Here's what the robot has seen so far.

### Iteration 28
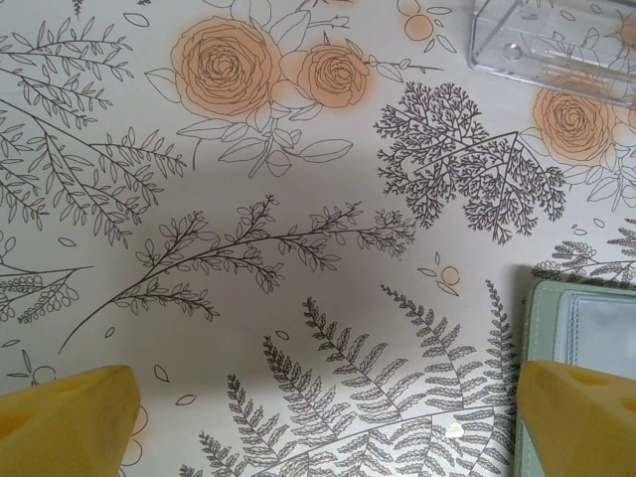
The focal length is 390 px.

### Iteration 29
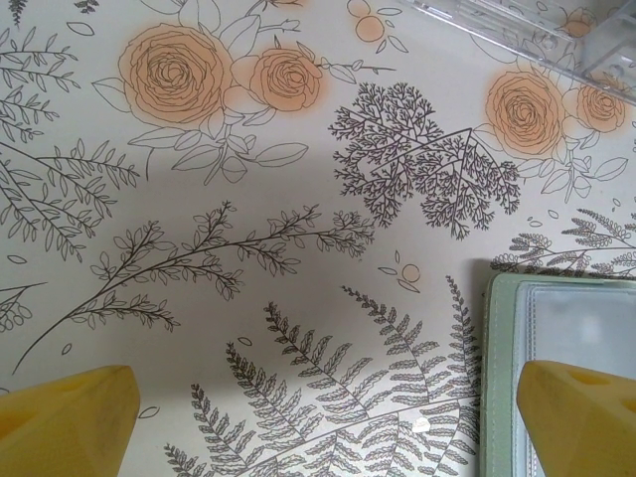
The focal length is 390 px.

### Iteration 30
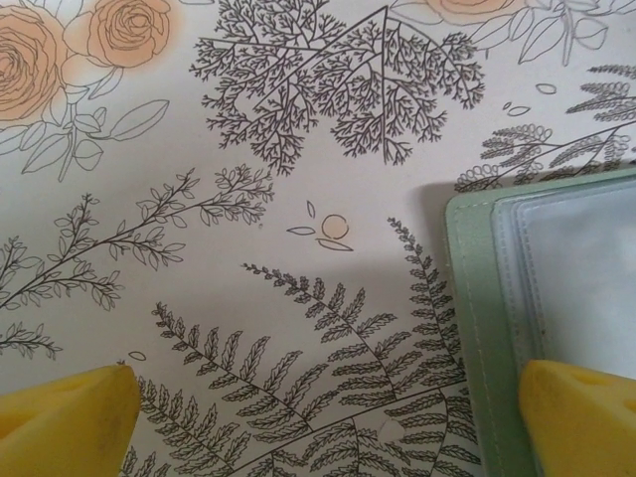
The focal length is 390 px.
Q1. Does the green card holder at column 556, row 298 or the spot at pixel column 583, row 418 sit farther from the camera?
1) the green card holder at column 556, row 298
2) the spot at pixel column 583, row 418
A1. 1

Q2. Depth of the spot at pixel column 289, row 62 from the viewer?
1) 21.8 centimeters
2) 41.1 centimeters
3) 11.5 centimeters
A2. 3

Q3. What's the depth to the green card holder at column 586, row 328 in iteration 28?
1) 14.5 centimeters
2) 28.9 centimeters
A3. 1

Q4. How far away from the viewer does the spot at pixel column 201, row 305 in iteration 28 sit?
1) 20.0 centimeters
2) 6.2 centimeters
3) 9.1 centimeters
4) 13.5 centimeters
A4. 4

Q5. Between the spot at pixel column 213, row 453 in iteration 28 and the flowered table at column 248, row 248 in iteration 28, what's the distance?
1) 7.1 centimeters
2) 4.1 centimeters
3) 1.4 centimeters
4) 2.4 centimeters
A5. 1

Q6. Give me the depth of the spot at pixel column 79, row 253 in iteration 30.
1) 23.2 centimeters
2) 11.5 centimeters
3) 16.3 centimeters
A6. 2

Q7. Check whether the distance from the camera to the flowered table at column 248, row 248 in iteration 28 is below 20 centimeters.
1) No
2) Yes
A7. 2

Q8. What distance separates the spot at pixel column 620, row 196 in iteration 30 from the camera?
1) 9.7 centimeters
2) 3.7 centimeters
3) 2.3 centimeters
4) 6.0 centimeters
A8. 1

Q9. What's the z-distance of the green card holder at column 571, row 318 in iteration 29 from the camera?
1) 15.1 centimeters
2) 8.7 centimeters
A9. 1

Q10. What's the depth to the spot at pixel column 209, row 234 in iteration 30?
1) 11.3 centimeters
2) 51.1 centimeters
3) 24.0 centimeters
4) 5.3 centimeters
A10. 1

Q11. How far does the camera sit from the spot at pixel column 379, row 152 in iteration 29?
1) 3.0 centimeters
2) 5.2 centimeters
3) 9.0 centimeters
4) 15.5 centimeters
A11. 4

